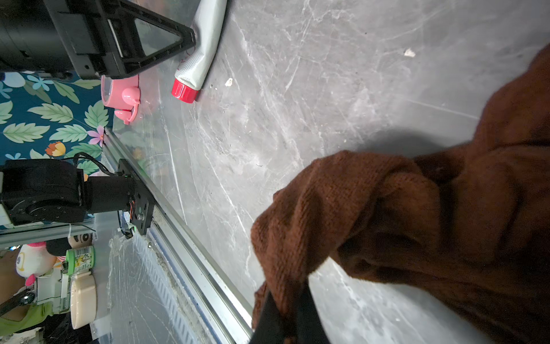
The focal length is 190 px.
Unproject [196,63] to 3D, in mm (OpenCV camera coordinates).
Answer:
(-102, -118, 231)

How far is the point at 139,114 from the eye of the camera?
0.41m

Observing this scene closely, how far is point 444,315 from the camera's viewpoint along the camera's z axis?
0.10 metres

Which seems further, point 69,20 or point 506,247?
point 69,20

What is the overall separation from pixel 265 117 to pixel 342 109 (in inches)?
2.97

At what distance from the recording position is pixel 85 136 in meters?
0.58

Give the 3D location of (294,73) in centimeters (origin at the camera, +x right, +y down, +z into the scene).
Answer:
(1.1, -7.6, 16.5)

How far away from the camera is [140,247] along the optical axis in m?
0.37

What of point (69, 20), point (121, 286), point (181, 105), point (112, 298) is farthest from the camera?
point (112, 298)

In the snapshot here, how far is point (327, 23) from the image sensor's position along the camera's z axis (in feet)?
0.48

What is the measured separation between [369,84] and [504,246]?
0.10m

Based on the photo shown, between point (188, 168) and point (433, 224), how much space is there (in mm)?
275

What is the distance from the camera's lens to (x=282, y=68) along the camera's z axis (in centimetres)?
17.3

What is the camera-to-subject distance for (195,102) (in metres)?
0.26

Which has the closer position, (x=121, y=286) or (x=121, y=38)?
(x=121, y=38)

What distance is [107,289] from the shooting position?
53.1cm

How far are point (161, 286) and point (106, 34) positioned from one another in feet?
1.06
